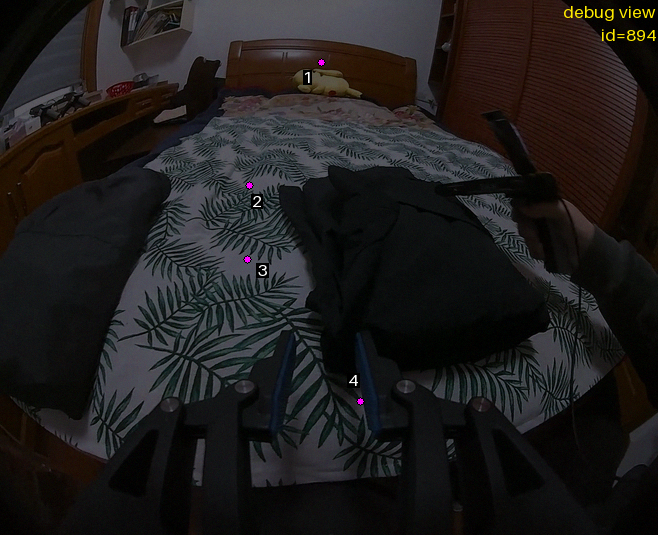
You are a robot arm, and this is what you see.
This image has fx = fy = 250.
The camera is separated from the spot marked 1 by 53.4 inches.
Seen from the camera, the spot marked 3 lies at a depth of 10.6 inches.
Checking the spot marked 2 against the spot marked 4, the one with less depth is the spot marked 4.
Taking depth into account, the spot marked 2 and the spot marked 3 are 7.7 inches apart.
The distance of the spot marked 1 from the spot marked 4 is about 79.5 inches.
